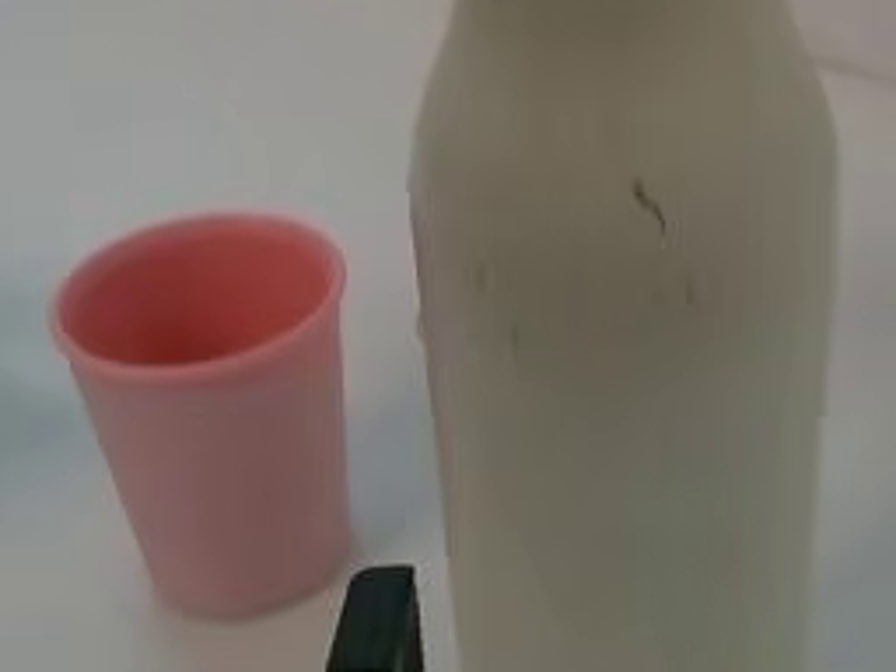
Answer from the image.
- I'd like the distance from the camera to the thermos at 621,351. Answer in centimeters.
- 20.0cm.
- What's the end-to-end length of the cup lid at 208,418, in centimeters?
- 9.9cm.
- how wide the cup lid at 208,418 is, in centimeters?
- 5.7cm.
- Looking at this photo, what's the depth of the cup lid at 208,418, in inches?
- 11.9in.
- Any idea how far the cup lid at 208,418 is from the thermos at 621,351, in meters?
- 0.141m.
